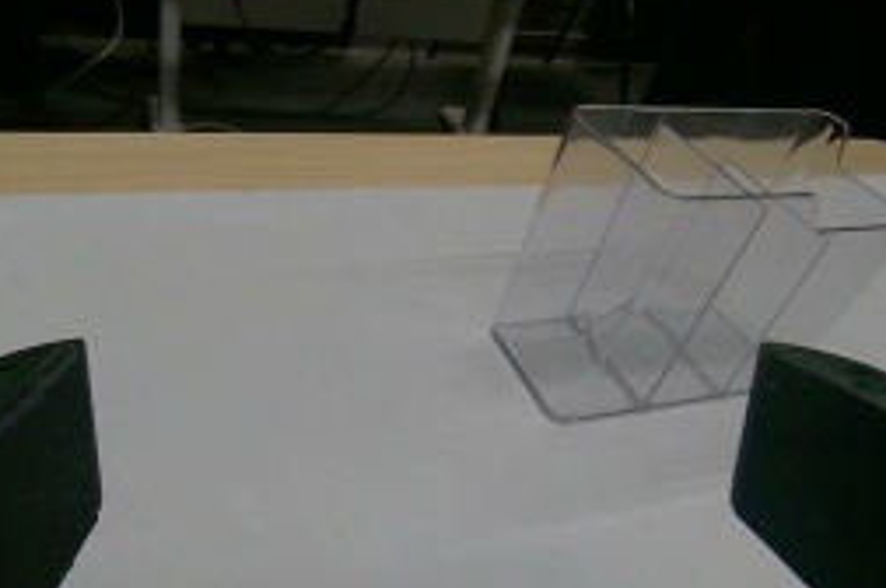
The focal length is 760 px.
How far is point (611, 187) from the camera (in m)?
0.270
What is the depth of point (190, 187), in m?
0.410
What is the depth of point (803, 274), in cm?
26.2
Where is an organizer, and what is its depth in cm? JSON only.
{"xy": [709, 239], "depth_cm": 26.5}
